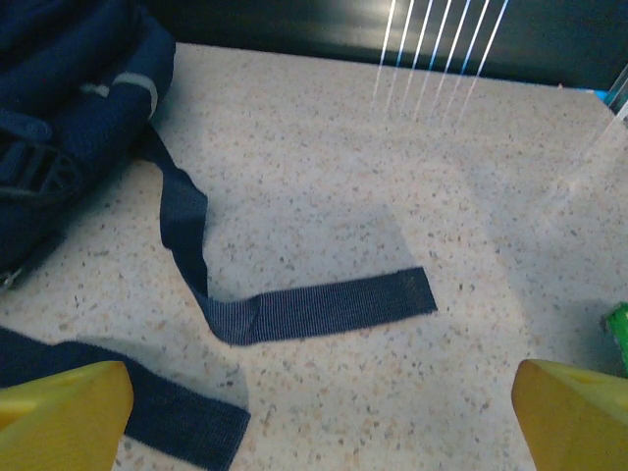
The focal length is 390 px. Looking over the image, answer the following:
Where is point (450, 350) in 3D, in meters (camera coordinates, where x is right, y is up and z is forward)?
(0.065, -0.053, 0.183)

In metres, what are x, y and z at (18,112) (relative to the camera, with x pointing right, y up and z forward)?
(-0.144, 0.061, 0.184)

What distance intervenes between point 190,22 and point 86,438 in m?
0.436

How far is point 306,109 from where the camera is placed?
327 mm

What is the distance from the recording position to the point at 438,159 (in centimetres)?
29.4

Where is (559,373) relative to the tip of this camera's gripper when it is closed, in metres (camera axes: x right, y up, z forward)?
(0.050, 0.006, -0.013)

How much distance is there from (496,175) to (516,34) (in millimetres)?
216

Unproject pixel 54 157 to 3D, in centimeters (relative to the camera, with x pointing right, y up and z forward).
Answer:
(-12.4, 3.9, 18.1)

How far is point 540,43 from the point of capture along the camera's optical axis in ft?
1.325

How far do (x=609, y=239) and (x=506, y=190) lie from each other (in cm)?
7.1

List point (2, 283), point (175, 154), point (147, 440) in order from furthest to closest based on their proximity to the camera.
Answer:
point (175, 154) > point (2, 283) > point (147, 440)

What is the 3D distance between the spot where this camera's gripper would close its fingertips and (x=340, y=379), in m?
0.081

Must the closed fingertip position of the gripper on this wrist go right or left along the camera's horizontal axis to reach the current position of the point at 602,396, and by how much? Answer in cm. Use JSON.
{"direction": "right", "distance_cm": 5.2}

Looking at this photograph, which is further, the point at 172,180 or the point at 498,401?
the point at 172,180

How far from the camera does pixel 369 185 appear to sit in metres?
0.263

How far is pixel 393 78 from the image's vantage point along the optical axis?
38.6 cm

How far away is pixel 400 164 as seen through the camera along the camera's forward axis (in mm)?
284

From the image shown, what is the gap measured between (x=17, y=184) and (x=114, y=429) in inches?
5.26

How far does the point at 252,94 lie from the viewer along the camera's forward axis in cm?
33.6

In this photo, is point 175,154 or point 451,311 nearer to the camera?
point 451,311

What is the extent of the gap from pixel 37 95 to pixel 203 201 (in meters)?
0.099

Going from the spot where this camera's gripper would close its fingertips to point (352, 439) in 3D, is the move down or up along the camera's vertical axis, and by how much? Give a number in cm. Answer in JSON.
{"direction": "down", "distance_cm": 4.5}

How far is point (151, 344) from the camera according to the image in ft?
0.563

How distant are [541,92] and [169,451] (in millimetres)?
451

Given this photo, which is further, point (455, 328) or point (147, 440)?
point (455, 328)

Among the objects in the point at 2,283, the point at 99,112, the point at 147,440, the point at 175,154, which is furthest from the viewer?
the point at 175,154

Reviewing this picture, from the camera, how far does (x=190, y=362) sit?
0.551 feet
